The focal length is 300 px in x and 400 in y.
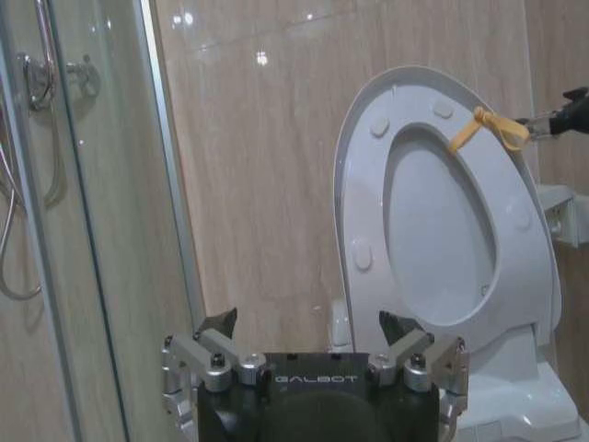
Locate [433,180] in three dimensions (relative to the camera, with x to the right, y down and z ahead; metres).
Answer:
(0.272, -0.071, 0.604)

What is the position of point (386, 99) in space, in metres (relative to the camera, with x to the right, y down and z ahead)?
(0.179, -0.193, 0.606)

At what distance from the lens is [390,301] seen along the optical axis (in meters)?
0.539

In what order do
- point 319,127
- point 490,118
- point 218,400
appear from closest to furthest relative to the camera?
point 218,400, point 490,118, point 319,127

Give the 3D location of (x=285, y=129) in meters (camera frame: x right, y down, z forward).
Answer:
(-0.036, -0.207, 0.850)

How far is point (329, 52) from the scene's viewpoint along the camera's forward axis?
0.835 m

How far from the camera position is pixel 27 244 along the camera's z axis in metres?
0.848

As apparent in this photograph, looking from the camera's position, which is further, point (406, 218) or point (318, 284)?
point (318, 284)

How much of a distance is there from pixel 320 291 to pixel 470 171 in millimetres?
465

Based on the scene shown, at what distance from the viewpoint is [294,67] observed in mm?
838

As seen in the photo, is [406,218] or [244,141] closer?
[406,218]

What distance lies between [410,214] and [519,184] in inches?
7.41

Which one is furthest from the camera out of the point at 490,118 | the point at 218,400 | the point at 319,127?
the point at 319,127

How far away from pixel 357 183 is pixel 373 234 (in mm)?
79

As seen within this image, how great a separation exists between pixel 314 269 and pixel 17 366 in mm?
899

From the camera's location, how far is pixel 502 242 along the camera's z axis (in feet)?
1.726

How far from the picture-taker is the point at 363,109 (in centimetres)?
60.6

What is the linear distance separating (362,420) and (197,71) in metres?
0.882

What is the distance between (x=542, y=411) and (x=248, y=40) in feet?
2.978

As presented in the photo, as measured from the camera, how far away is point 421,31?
828 mm

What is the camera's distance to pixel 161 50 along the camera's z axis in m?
0.833

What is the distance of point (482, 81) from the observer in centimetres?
83.6

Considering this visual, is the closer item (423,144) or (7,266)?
(423,144)
